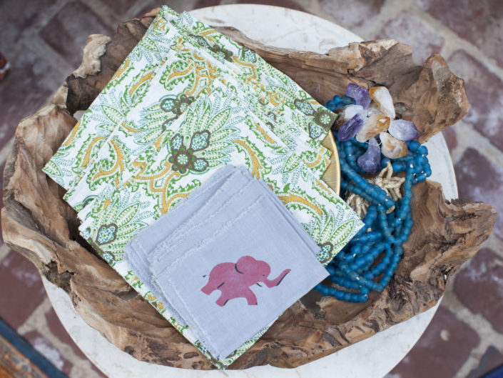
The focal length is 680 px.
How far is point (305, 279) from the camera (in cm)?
77.2
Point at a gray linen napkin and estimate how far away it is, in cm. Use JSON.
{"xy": [239, 274], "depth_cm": 77.0}
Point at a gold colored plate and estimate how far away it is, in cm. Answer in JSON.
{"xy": [333, 164], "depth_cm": 82.6}
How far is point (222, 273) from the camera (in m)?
0.768
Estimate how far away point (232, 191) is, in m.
0.767
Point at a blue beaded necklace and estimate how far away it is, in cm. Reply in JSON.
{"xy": [377, 220], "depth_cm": 84.7}
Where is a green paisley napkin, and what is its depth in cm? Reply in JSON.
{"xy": [177, 186], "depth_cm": 78.8}
